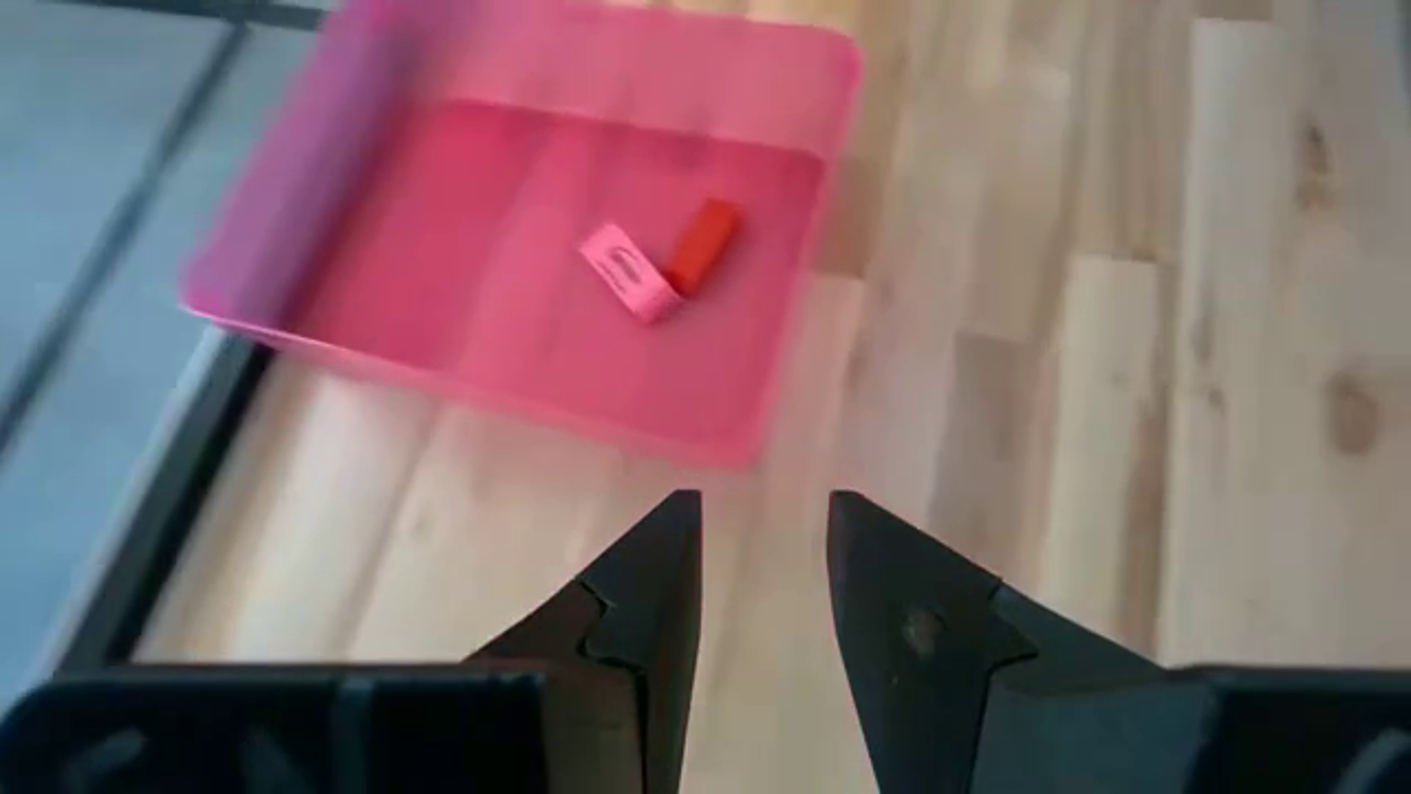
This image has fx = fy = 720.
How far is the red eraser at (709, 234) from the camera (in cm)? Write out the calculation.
Actual size ≈ 4.9 cm
Edges: (674, 288), (730, 204)
Size in pixels = √((730 − 674)² + (288 − 204)²) = 101 px
Distance from the camera = focal length × actual size ÷ size in pixels = 720 × 4.9 ÷ 101 = 34.9 cm
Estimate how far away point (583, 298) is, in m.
0.344
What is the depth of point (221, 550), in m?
0.325
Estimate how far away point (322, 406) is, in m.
0.343
